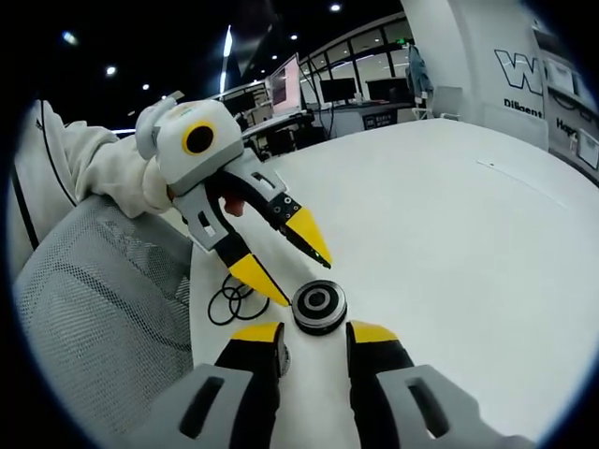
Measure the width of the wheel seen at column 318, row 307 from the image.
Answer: 4 centimeters
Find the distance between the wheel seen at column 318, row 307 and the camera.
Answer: 13 centimeters
